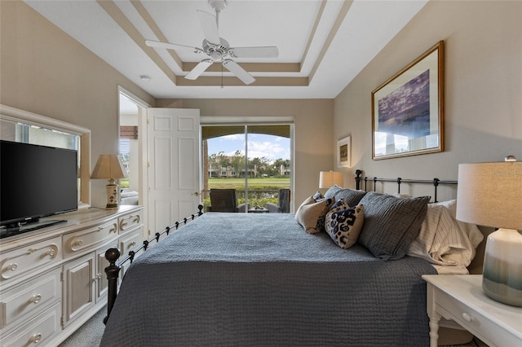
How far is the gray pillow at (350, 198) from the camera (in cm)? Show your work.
Endpoints: (334, 193), (364, 196)
Actual size: about 25.7 cm
Size in the image = sqrt((364 - 334)^2 + (196 - 193)^2) = 30 px
Focal length: about 250 px
Distance = focal length * actual size / size in the image = 250 * 25.7 / 30 = 214.2 cm
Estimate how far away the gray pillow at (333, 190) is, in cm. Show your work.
Endpoints: (338, 185), (326, 198)
Actual size: about 18.3 cm
Size in the image = sqrt((338 - 326)^2 + (198 - 185)^2) = 18 px
Distance = focal length * actual size / size in the image = 250 * 18.3 / 18 = 254.2 cm
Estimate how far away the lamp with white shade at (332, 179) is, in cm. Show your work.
Endpoints: (319, 179), (343, 179)
Actual size: about 34.6 cm
Size in the image = 343 - 319 = 24 px
Distance = focal length * actual size / size in the image = 250 * 34.6 / 24 = 360.4 cm
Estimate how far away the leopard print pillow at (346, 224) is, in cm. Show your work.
Endpoints: (343, 199), (343, 248)
Actual size: about 33.3 cm
Size in the image = 248 - 199 = 49 px
Distance = focal length * actual size / size in the image = 250 * 33.3 / 49 = 169.9 cm
